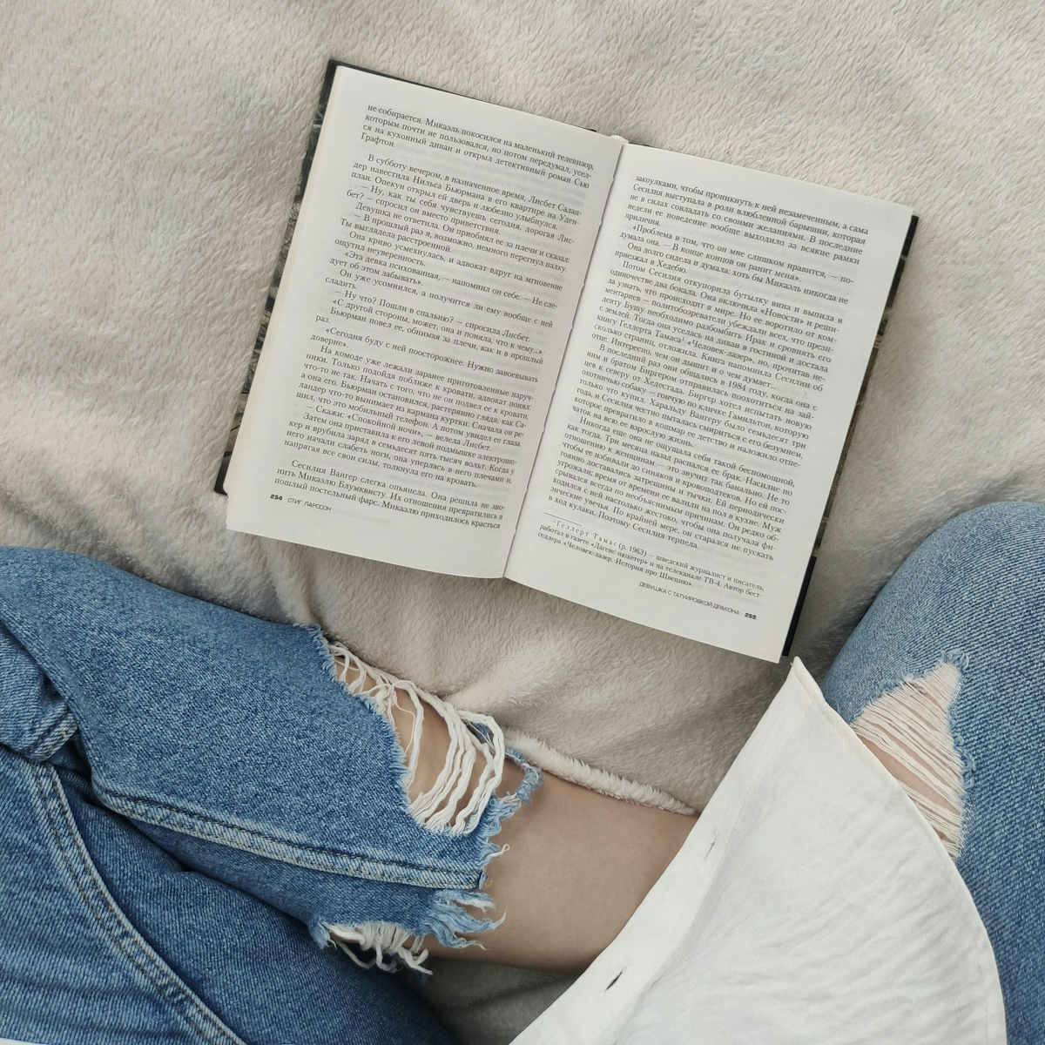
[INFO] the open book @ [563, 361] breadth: 257 millimeters
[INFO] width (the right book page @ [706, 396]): 128 millimeters
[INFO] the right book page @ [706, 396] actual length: 205 millimeters
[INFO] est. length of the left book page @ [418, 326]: 204 millimeters
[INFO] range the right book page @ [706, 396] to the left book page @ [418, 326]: 130 millimeters
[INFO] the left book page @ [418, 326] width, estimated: 126 millimeters
